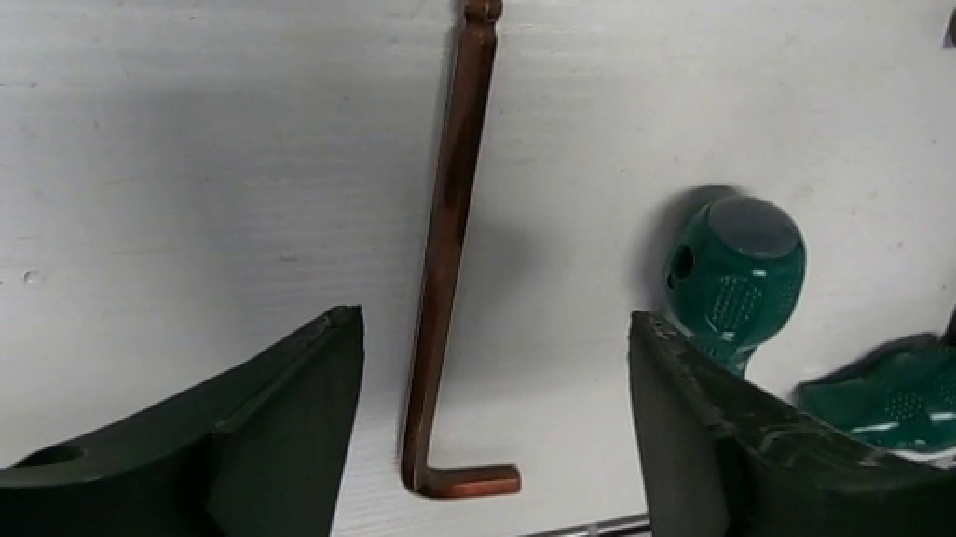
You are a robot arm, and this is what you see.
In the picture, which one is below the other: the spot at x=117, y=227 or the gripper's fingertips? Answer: The gripper's fingertips.
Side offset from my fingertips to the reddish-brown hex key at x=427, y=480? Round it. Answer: 0.02 m to the left.
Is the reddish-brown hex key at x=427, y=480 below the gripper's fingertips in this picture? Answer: Yes.
